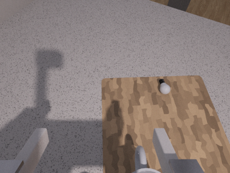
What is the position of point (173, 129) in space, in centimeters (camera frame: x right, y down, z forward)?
(12.4, 9.1, 33.5)

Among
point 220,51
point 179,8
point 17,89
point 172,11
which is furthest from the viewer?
point 179,8

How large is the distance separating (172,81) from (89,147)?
25.3 centimetres

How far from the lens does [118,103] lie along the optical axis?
362mm

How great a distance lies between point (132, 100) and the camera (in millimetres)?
368

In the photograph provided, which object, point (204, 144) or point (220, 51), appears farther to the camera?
point (220, 51)

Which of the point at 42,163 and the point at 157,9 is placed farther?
the point at 157,9

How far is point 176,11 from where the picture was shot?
55.7 cm

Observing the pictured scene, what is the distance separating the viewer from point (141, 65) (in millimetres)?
425

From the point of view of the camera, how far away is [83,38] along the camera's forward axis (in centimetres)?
47.1

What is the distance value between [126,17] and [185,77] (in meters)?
0.283

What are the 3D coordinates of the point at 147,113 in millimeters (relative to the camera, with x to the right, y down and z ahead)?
(72, 61, 351)

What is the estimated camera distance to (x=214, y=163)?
302 mm

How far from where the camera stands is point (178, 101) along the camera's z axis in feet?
1.213

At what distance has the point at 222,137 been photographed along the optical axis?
1.079 ft

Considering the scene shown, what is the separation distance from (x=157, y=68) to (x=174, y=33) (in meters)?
0.159

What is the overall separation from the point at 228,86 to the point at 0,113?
1.763 feet
